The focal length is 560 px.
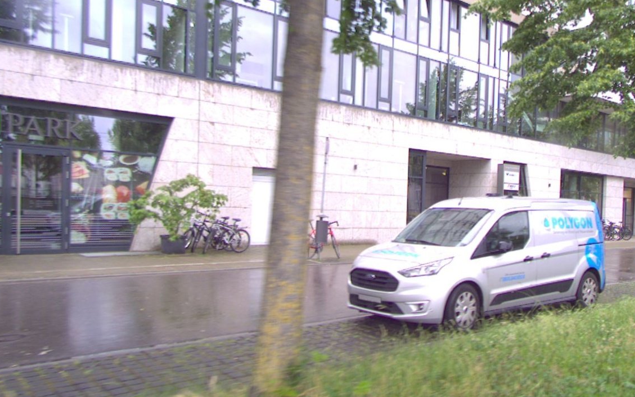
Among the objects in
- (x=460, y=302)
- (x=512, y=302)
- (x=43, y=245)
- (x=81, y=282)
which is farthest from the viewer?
(x=43, y=245)

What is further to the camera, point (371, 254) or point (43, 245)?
point (43, 245)

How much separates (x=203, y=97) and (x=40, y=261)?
20.8 feet

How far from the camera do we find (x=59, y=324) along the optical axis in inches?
289

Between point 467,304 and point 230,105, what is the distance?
12.1 m

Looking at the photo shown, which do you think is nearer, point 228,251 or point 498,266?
point 498,266

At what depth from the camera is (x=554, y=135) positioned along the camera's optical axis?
11.8 metres

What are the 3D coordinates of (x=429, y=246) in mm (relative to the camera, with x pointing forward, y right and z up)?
(7294, 1496, -608)

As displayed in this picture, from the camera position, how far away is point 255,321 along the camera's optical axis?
1792 cm

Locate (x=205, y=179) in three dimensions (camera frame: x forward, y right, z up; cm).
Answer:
(1692, -327, 53)

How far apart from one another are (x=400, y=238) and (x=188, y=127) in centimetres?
1007

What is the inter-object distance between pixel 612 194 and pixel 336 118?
20865 mm

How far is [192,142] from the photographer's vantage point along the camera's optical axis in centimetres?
1666

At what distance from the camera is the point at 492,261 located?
7198mm

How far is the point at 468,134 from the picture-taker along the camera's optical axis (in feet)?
77.9

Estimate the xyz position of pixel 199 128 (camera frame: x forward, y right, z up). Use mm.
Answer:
(16777, -3412, 1958)

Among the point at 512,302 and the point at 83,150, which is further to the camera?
the point at 83,150

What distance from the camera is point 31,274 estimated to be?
11.2 m

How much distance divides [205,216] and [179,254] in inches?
46.0

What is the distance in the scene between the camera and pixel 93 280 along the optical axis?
10794 mm

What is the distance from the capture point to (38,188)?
18008 millimetres

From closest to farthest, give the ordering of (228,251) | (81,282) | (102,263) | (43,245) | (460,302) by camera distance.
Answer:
(460,302) → (81,282) → (102,263) → (43,245) → (228,251)

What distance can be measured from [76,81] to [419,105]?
41.6 ft
